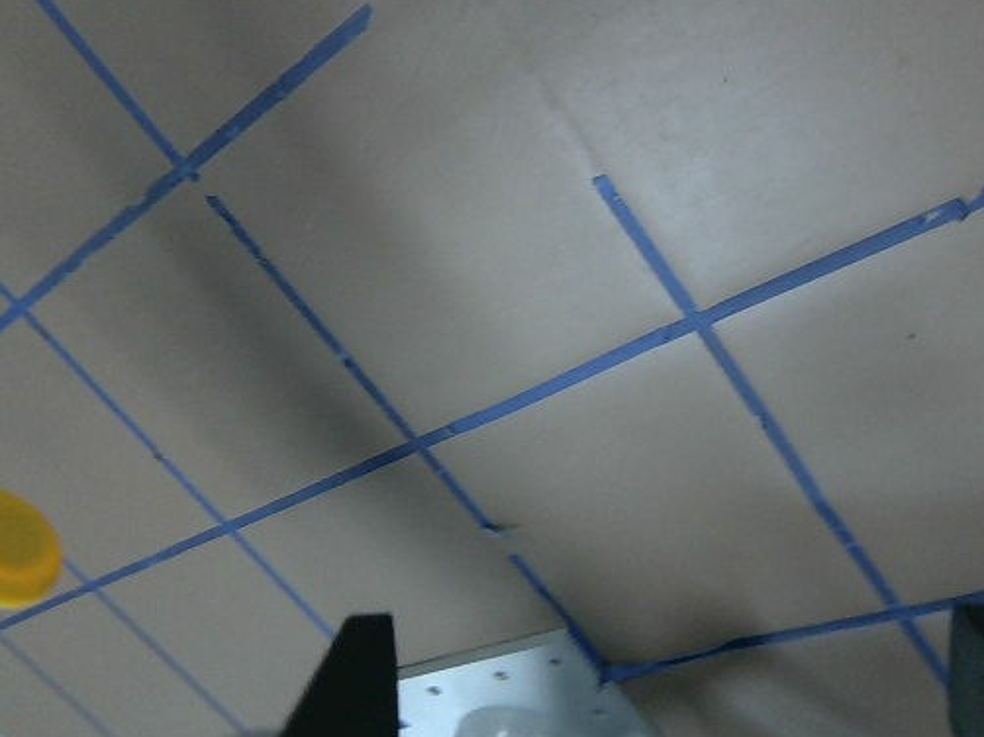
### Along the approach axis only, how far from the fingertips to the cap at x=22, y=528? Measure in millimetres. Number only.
177

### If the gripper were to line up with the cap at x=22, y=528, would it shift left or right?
left

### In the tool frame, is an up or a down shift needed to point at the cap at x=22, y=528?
down

